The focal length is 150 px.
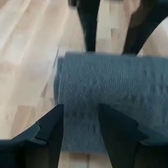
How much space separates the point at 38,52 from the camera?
0.230m

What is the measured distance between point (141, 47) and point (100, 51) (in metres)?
0.078

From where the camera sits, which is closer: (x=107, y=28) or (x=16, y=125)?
(x=16, y=125)

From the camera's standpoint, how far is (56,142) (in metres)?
0.071

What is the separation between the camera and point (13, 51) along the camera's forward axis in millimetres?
230

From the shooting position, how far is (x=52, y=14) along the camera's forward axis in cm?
30.3

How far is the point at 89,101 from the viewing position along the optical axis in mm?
102

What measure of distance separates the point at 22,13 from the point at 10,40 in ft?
0.306

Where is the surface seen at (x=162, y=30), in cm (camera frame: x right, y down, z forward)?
(13.3, -9.0, 27.0)

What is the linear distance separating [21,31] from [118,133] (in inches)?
10.23

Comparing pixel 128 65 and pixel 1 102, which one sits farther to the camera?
pixel 1 102

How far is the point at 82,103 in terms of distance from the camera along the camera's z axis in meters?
0.102

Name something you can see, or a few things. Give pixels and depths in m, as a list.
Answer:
- towel (138, 88): 0.100 m

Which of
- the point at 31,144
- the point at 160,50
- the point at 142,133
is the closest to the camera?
the point at 31,144

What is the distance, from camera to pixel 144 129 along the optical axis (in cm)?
7.1

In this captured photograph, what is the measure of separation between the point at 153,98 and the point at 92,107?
0.039m

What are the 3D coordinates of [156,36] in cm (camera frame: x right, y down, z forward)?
(11.8, -7.8, 26.0)

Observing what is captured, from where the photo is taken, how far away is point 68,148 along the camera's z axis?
0.375 feet
